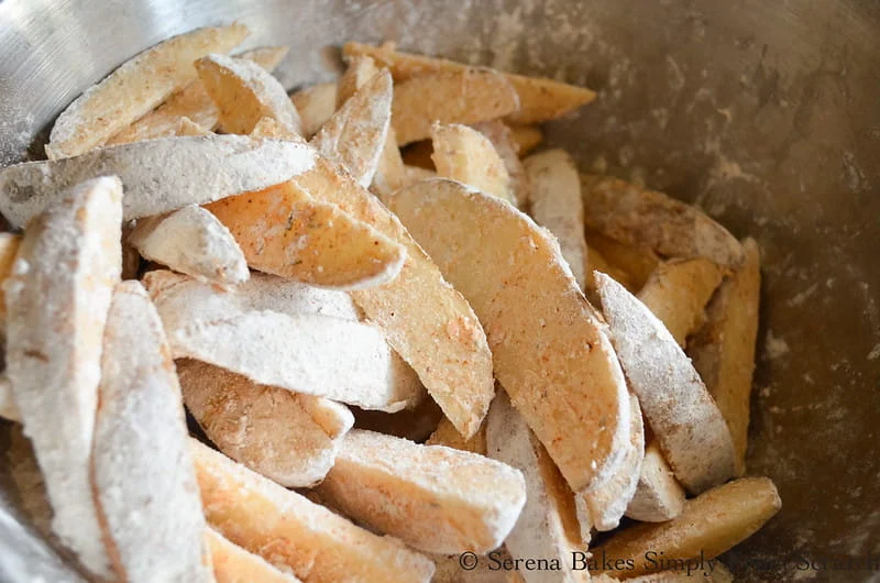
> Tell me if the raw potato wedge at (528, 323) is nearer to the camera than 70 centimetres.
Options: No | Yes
Yes
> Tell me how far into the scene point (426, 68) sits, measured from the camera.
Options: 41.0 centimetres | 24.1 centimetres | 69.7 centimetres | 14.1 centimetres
41.0 centimetres
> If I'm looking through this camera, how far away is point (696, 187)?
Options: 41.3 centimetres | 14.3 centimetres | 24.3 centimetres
41.3 centimetres
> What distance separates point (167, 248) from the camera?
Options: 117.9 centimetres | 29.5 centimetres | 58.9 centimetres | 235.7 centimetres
29.5 centimetres
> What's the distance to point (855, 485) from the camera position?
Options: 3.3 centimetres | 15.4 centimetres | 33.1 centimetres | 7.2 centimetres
33.1 centimetres
